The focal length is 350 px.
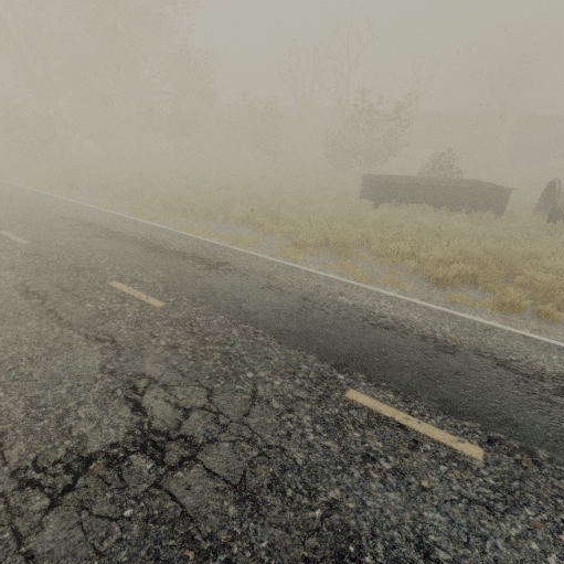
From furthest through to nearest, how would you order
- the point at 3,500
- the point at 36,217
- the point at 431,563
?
1. the point at 36,217
2. the point at 3,500
3. the point at 431,563

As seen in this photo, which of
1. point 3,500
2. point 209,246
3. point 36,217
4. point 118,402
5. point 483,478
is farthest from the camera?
point 36,217

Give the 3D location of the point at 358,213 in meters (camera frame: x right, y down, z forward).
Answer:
(2.89, -2.61, 13.78)

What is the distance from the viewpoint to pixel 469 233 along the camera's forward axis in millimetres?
11758

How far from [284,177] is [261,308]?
18.6 metres

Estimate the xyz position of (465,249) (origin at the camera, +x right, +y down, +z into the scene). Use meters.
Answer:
(4.95, -0.86, 9.86)

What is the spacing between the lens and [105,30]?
20847 millimetres

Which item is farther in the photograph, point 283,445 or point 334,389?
point 334,389

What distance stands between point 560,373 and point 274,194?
40.6ft

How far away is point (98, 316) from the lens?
5.62 meters

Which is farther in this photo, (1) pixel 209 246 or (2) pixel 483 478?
(1) pixel 209 246

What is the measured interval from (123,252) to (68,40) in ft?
85.8

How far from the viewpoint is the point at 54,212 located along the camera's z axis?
11380 mm

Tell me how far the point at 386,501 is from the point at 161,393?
2655mm

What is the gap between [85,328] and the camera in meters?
5.27

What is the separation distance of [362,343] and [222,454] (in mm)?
2846

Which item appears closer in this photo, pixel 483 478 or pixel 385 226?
pixel 483 478

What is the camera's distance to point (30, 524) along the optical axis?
2.74 meters

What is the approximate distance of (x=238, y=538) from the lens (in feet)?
9.08

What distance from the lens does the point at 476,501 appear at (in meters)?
3.22

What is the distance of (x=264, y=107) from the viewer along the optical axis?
92.3 feet

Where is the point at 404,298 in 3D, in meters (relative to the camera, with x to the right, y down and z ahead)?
(2.51, 0.35, 7.40)

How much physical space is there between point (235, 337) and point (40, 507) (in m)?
3.02
